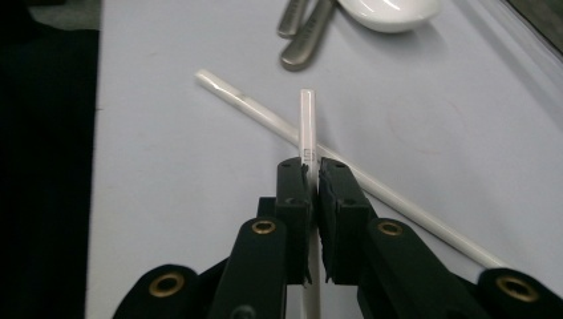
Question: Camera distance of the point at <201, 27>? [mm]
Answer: 186

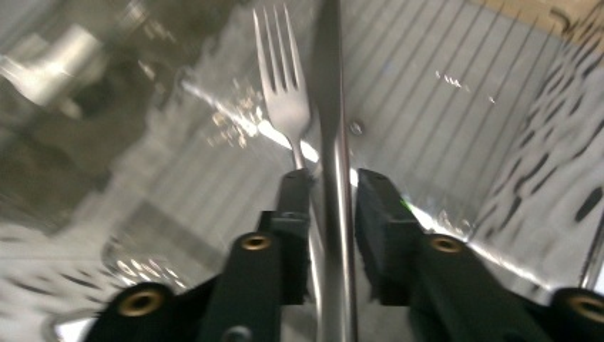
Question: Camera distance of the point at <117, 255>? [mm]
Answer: 153

